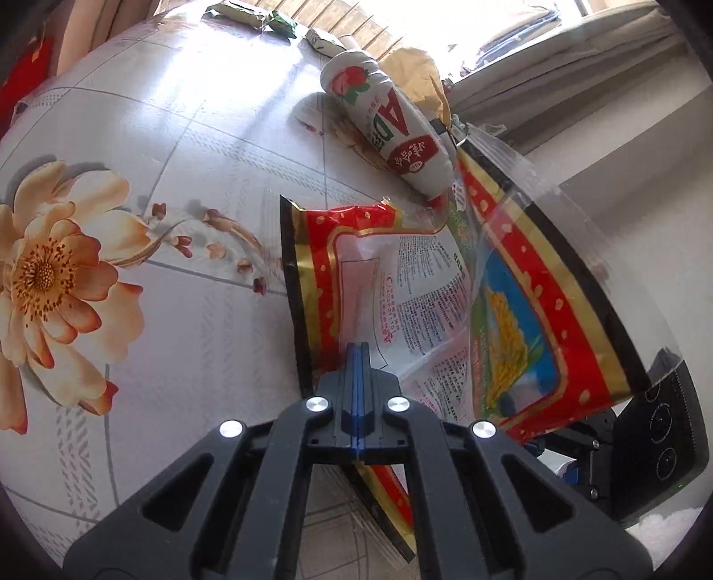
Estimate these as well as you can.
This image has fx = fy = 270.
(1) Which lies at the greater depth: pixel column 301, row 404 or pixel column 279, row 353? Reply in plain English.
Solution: It's pixel column 279, row 353.
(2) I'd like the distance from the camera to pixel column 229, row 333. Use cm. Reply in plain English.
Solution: Pixel column 229, row 333 sits about 9.5 centimetres away.
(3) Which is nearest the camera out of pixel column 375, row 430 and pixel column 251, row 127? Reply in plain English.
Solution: Pixel column 375, row 430, I think.
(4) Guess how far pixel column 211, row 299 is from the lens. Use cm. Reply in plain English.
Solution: About 9.5 centimetres.
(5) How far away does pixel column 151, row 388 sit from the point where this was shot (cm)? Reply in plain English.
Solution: I'd estimate 6.6 centimetres.
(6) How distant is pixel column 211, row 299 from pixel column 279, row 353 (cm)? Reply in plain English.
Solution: 3.5 centimetres
